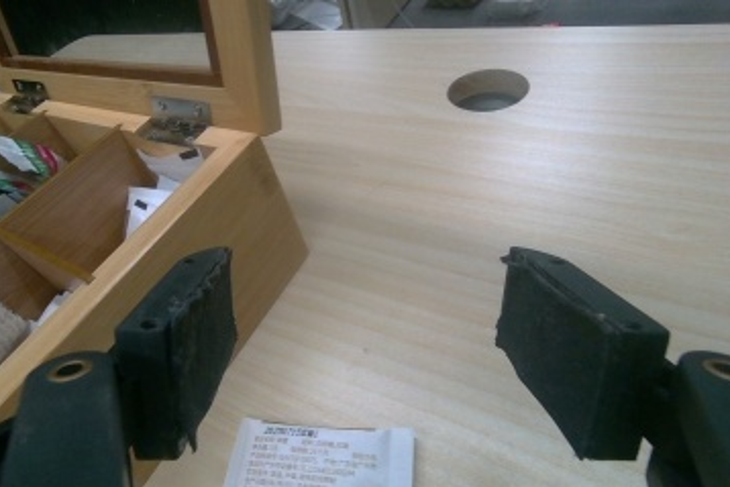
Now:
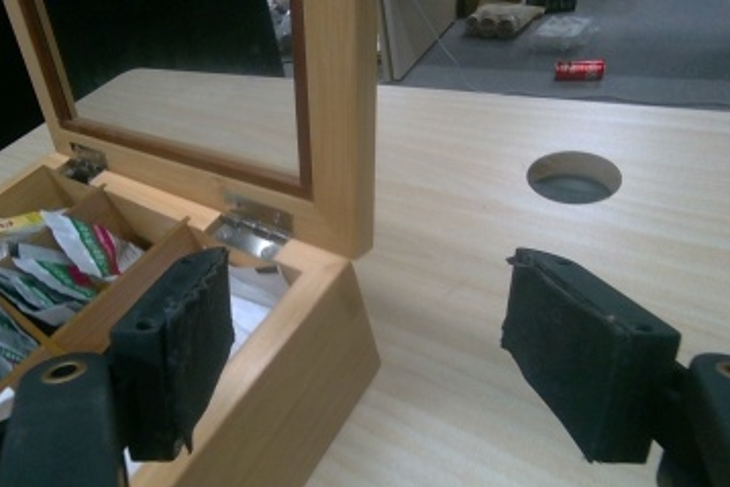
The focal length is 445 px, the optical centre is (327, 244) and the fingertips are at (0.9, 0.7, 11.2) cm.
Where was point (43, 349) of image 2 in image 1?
out of view
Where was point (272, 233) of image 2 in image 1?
[193, 125]
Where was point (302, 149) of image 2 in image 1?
[209, 41]
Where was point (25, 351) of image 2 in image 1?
out of view
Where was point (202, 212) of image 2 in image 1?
[133, 119]
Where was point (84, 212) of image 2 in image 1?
[27, 136]
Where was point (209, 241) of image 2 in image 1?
[140, 142]
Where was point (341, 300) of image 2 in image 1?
[255, 173]
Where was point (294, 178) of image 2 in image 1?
[206, 68]
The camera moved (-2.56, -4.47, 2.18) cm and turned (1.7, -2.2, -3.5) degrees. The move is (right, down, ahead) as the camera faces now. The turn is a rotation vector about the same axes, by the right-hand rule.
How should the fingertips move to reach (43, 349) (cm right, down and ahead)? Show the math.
In image 1: out of view, so can't triangulate
Estimated depth ≈ 15.6 cm
Right of the camera = (x - centre x) · depth / focal length = (43 - 327) · 15.6 / 445 = -10.0 cm
Down from the camera = (y - centre y) · depth / focal length = (349 - 244) · 15.6 / 445 = 3.7 cm
From the fingertips = (right, down, depth) - fingertips = (-10.0, 3.7, 15.6) - (0.9, 0.7, 11.2) = (-10.9, 3.0, 4.4) cm
Would the fingertips close on that exact spot? no
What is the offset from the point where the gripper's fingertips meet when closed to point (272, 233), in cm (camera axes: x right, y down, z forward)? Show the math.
In image 1: (193, 125)
Lens distortion: small
Corrected for the turn = (193, 125) rotated by (-1.7, 2.2, 3.5) degrees = (219, 133)
Parallax in y = 133 - 233 = -100 px
Pixels from centre = 133 - 244 = -111 px
Depth = (focal length · move down - pixels from centre · move ahead) / parallax = (445 · (-4.47) - (-111) · 2.18) / (-100) = (-1989.15 - (-241.98)) / (-100) = -1747.17 / (-100) = 17.5 cm
Right of the camera = (x - centre x) · depth / focal length = (272 - 327) · 17.5 / 445 = -2.2 cm
Down from the camera = (y - centre y) · depth / focal length = (233 - 244) · 17.5 / 445 = -0.4 cm
From the fingertips = (right, down, depth) - fingertips = (-2.2, -0.4, 17.5) - (0.9, 0.7, 11.2) = (-3.1, -1.1, 6.3) cm
Would the fingertips close on that exact spot? no
